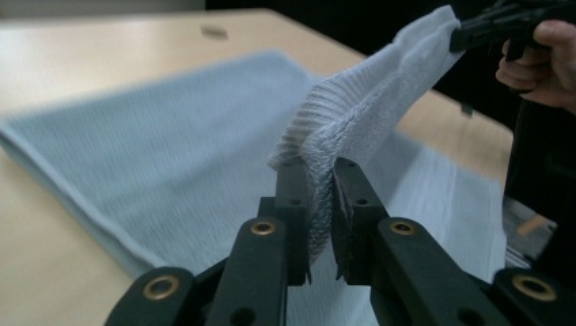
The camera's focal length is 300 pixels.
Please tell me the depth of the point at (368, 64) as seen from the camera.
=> Approximately 16.5 centimetres
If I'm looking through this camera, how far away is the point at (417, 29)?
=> Approximately 27.0 centimetres
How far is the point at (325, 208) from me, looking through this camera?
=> Approximately 10.0 centimetres
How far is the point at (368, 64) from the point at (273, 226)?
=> Approximately 12.7 centimetres
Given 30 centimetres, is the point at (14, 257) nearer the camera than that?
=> Yes
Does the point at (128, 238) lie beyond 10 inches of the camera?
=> No
